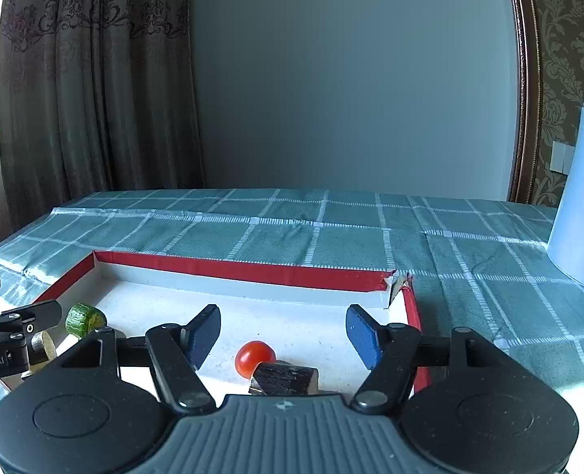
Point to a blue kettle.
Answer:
(582, 199)

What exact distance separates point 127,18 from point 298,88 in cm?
68.5

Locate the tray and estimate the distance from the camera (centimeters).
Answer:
(238, 270), 26.9 centimeters

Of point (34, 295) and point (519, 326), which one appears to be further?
point (34, 295)

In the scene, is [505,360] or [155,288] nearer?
[505,360]

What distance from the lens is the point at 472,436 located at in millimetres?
40

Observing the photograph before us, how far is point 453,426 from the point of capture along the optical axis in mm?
44

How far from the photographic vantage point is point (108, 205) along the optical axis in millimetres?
539

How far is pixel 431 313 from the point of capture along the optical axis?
24.4 centimetres

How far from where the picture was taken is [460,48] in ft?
2.305

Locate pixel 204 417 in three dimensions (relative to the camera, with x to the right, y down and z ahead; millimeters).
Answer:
(-17, 36, 50)

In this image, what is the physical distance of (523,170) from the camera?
68.2 cm

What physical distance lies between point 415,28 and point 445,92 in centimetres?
23.5

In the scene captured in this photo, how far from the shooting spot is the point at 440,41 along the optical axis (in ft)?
2.372

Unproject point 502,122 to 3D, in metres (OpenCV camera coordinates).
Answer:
(0.663, -0.358, 0.734)

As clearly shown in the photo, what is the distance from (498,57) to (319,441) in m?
1.059

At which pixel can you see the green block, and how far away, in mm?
(85, 319), 202 mm

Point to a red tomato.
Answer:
(255, 359)

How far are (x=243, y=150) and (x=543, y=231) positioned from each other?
1.091 metres

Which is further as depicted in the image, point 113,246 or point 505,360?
point 113,246

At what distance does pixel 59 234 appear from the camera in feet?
1.369
